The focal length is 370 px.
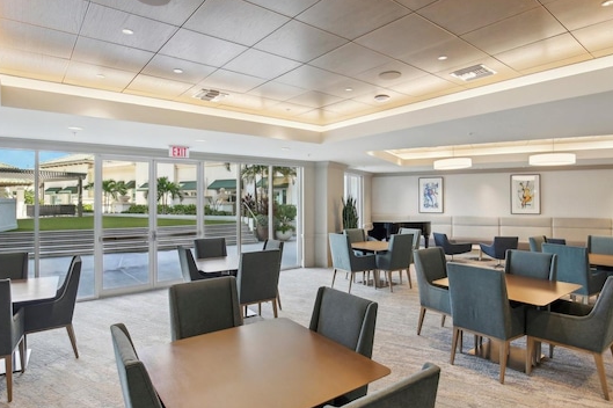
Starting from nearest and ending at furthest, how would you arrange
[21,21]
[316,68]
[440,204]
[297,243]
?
[21,21] → [316,68] → [297,243] → [440,204]

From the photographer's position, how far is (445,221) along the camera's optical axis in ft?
34.7

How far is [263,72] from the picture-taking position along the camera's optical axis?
12.1 feet

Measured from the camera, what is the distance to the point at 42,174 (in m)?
5.55

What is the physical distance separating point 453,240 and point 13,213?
32.2 feet

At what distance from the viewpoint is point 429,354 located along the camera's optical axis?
3.70 meters

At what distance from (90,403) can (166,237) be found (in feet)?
13.6

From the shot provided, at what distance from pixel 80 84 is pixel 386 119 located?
3666 millimetres

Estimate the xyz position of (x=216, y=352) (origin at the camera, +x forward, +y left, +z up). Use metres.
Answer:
(1.94, 0.48, -0.80)

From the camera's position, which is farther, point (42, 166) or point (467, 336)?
point (42, 166)

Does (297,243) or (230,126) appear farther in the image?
(297,243)

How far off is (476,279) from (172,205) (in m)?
5.37

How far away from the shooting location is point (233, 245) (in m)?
7.62

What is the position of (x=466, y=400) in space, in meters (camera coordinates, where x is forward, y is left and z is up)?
(2.84, -1.24, -1.53)

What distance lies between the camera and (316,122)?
584 cm

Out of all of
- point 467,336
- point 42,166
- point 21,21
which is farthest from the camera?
point 42,166

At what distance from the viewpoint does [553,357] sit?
11.8ft

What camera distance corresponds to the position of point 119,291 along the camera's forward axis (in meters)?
5.99

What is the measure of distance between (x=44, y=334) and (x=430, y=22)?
5.09m

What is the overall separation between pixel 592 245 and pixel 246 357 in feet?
21.4

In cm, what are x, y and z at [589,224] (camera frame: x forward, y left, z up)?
(881, -671, -49)

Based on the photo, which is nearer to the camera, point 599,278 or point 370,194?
point 599,278

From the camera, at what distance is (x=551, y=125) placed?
462 centimetres
